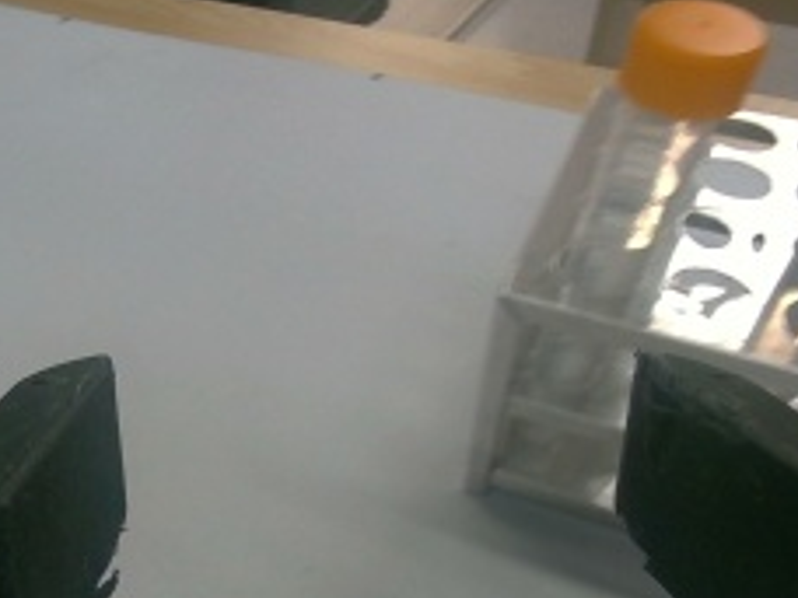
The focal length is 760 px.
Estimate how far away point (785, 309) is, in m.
0.155
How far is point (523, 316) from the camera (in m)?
0.164
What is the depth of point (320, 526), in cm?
21.1
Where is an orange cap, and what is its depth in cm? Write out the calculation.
Location: (698, 43)
Edges: (631, 37), (750, 77)
Apparent span = sqrt((750 - 631)^2 + (77 - 37)^2) = 126 px
Actual span ≈ 2.0 cm
Depth = focal length * actual span / apparent span = 760 * 2.0 / 126 = 12.1 cm
